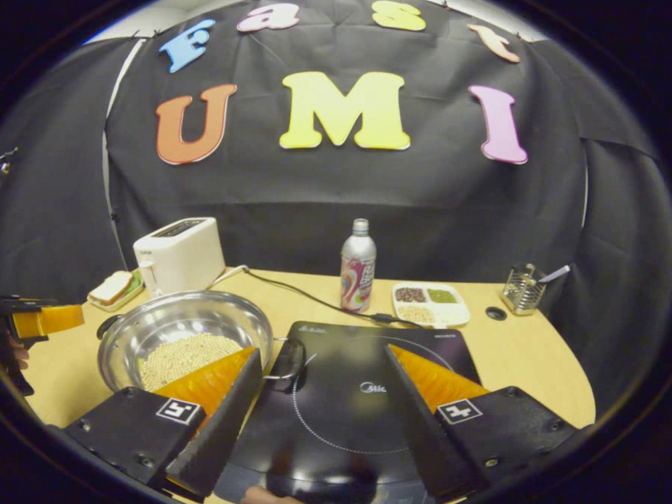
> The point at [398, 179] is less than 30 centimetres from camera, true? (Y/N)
N.
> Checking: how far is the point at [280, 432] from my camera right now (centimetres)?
It's about 17.0 centimetres away.
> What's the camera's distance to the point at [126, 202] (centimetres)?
Looks like 61.0 centimetres.
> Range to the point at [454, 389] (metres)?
Approximately 0.084 metres.
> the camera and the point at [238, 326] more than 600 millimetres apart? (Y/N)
N.
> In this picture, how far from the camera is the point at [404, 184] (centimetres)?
Somewhere near 62.6 centimetres.
